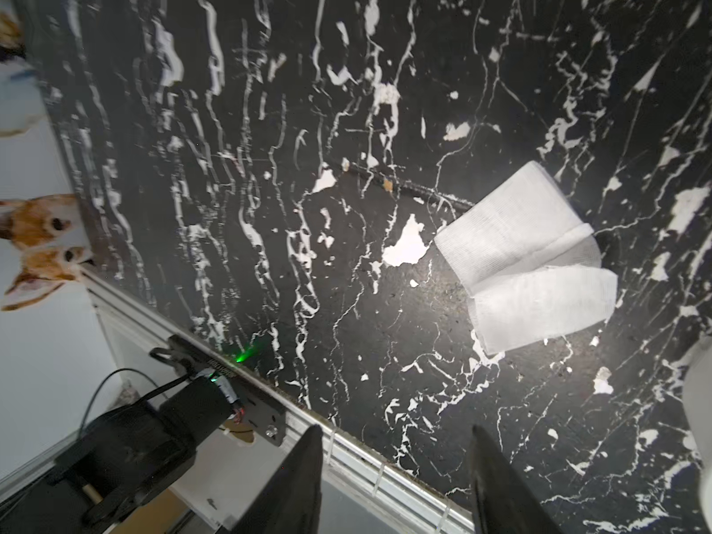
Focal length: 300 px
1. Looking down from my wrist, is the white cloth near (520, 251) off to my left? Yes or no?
no
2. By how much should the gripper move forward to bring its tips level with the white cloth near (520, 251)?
approx. 97 millimeters
